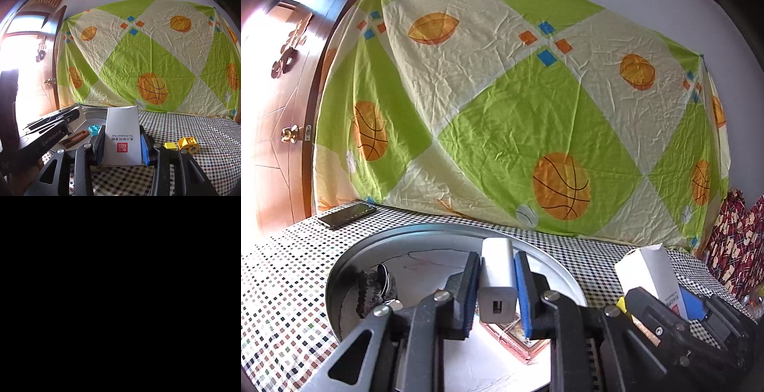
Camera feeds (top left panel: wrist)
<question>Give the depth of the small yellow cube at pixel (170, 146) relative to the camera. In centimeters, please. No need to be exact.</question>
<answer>Approx. 19 cm</answer>
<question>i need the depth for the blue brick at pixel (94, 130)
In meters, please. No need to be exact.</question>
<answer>Approx. 0.25 m</answer>
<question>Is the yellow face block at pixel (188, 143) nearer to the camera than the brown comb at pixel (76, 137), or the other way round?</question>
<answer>The yellow face block</answer>
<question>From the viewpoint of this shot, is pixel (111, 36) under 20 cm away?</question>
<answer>No</answer>
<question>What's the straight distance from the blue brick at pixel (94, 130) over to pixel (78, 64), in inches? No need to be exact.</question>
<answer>Approx. 20 in</answer>
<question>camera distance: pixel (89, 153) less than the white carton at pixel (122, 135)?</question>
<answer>Yes</answer>
